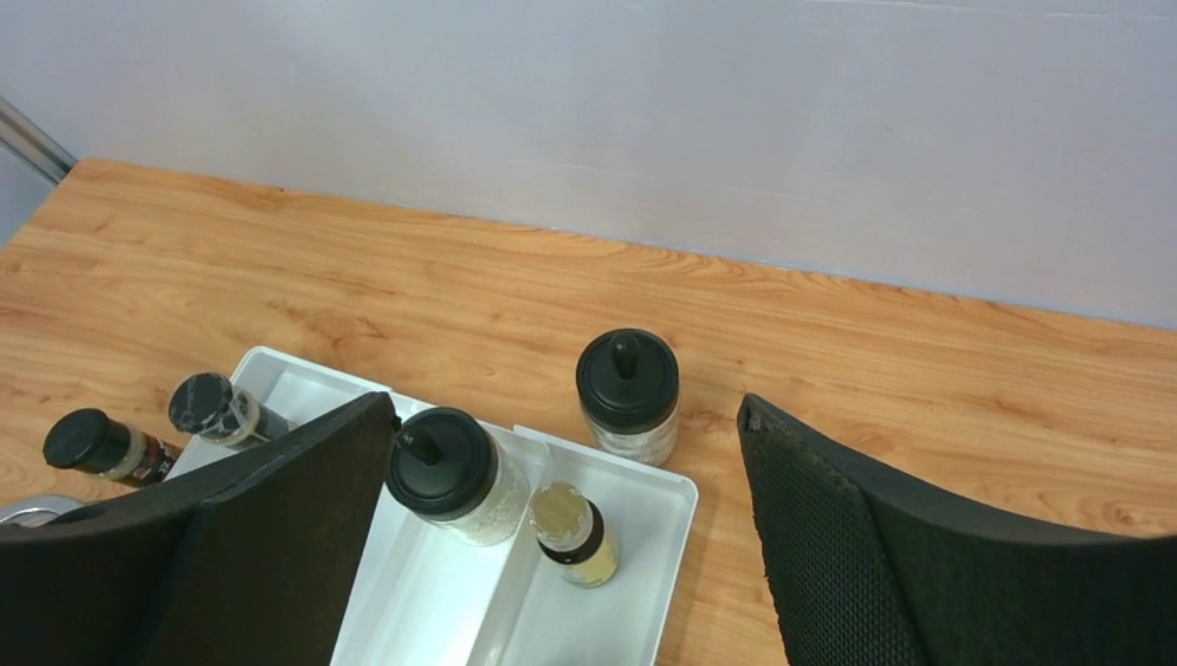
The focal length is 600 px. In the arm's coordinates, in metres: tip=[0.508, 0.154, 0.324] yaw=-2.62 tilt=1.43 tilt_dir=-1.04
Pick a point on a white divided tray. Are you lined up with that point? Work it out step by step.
White divided tray: at (460, 604)
Going straight down, the gripper lands at: (620, 594)
Error right in the picture ≈ -0.110 m
Error up in the picture ≈ -0.004 m
Picture right, in the arm's axes = (cos(yaw), sin(yaw)) = (cos(-2.62), sin(-2.62)) = (-0.867, -0.498)
Picture up, in the arm's axes = (-sin(yaw), cos(yaw)) = (0.498, -0.867)
Move = error right * picture right + error up * picture up = -0.110 * (-0.867, -0.498) + (-0.004) * (0.498, -0.867) = (0.093, 0.058) m
Goal = tip + move = (0.508, 0.154) + (0.093, 0.058) = (0.601, 0.212) m
Distance to move = sqrt(0.093^2 + 0.058^2) = 0.110 m
Lined up (within 0.02 m)? 0.110 >= 0.02, so no
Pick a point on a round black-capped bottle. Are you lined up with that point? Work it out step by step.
Round black-capped bottle: at (100, 447)
Going straight down, the gripper lands at: (620, 594)
Error right in the picture ≈ -0.329 m
Error up in the picture ≈ 0.077 m
Picture right, in the arm's axes = (cos(yaw), sin(yaw)) = (cos(-2.62), sin(-2.62)) = (-0.867, -0.498)
Picture up, in the arm's axes = (-sin(yaw), cos(yaw)) = (0.498, -0.867)
Move = error right * picture right + error up * picture up = -0.329 * (-0.867, -0.498) + 0.077 * (0.498, -0.867) = (0.324, 0.097) m
Goal = tip + move = (0.508, 0.154) + (0.324, 0.097) = (0.832, 0.251) m
Distance to move = sqrt(0.324^2 + 0.097^2) = 0.338 m
Lined up (within 0.02 m)? 0.338 >= 0.02, so no
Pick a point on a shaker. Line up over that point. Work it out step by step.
Shaker: at (626, 368)
Going straight down, the gripper lands at: (620, 594)
Error right in the picture ≈ 0.014 m
Error up in the picture ≈ 0.100 m
Picture right, in the arm's axes = (cos(yaw), sin(yaw)) = (cos(-2.62), sin(-2.62)) = (-0.867, -0.498)
Picture up, in the arm's axes = (-sin(yaw), cos(yaw)) = (0.498, -0.867)
Move = error right * picture right + error up * picture up = 0.014 * (-0.867, -0.498) + 0.100 * (0.498, -0.867) = (0.038, -0.094) m
Goal = tip + move = (0.508, 0.154) + (0.038, -0.094) = (0.546, 0.060) m
Distance to move = sqrt(0.038^2 + (-0.094)^2) = 0.101 m
Lined up before moving (within 0.02 m)? 0.101 >= 0.02, so no
